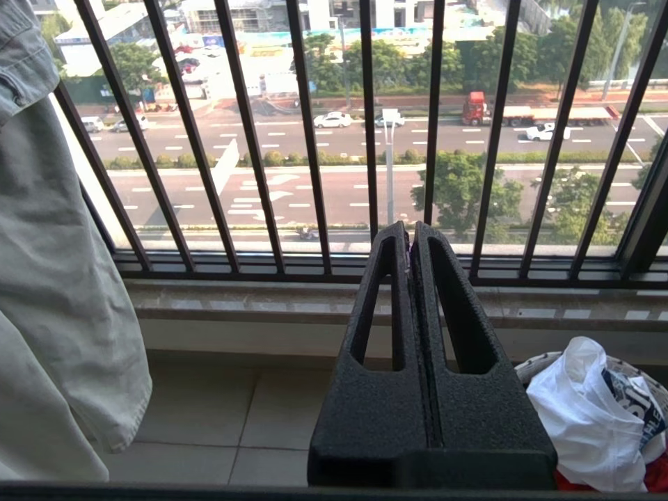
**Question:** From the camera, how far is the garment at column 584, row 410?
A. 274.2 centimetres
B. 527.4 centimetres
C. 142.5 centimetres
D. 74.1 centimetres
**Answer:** D

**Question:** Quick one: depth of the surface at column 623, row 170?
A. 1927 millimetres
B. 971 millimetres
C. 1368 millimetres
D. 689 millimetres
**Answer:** B

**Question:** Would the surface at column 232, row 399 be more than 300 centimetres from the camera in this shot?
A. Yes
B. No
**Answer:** B

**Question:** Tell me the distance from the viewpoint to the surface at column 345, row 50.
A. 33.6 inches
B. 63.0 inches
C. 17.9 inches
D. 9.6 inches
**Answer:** A

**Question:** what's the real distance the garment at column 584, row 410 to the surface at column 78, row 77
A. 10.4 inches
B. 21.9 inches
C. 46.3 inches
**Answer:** C

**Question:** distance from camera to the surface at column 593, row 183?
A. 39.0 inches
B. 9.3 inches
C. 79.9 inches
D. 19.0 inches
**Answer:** A

